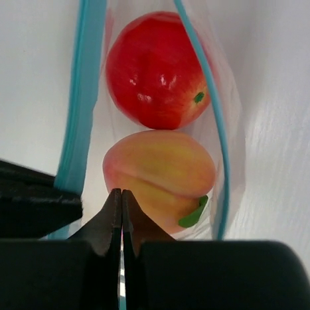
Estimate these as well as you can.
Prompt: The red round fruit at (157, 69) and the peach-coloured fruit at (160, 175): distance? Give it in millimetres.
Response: 66mm

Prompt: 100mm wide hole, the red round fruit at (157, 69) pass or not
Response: Yep

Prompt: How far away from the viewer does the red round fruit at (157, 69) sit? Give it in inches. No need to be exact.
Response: 6in

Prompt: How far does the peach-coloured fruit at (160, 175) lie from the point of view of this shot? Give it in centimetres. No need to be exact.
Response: 16cm

